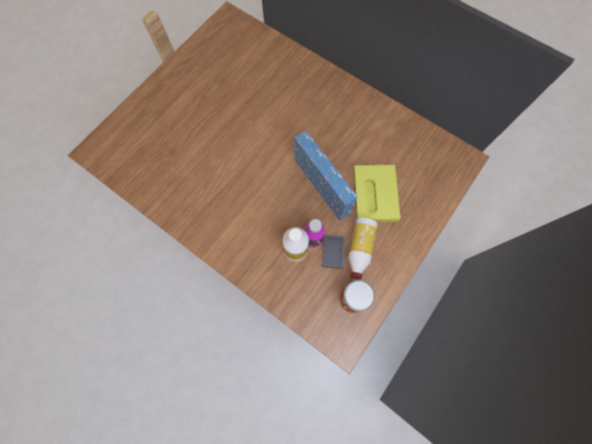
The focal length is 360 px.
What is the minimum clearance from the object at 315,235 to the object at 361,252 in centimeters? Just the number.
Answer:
7.9
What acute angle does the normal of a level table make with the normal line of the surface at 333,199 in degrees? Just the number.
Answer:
90
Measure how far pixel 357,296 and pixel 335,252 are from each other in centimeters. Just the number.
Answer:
17.2
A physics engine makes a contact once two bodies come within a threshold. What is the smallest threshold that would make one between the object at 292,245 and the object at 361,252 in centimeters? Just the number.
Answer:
11.3
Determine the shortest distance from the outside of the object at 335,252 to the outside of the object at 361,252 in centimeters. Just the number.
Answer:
1.4
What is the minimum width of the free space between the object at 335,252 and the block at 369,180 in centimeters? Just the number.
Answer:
6.2
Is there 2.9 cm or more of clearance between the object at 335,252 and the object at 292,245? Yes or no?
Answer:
Yes
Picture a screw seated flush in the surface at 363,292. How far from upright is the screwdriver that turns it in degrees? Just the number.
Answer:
0
